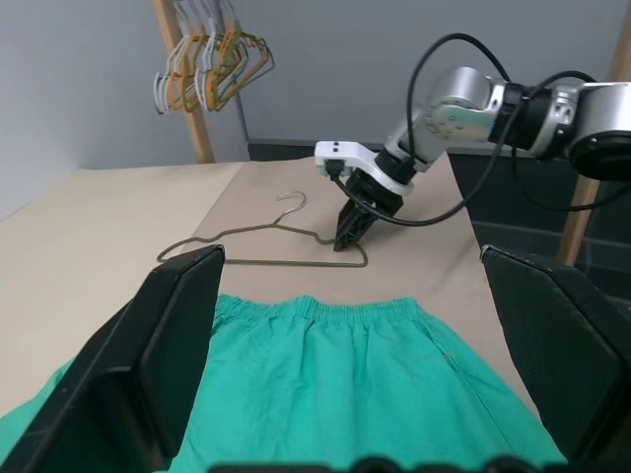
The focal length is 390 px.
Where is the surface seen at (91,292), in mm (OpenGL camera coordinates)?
(-274, -67, -472)

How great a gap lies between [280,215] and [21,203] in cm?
51.3

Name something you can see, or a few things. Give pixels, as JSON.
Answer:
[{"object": "thin olive wire hanger", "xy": [266, 237]}]

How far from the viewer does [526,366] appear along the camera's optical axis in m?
0.083

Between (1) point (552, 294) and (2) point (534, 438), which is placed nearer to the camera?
(1) point (552, 294)

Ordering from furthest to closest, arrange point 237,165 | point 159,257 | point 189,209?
point 237,165, point 189,209, point 159,257

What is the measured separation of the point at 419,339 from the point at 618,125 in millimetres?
231

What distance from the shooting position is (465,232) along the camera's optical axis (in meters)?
0.471

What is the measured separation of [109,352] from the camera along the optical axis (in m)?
0.062

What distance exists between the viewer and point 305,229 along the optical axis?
1.732 ft

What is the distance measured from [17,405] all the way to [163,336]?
0.390 m

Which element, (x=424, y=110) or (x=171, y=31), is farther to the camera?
(x=171, y=31)

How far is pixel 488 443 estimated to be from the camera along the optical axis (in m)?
0.250

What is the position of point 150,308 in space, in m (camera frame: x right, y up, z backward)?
(-0.029, -0.013, -0.069)

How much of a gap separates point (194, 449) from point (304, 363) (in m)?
0.101

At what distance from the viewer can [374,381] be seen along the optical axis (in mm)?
297

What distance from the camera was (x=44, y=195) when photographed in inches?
29.84

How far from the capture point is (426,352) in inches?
12.33
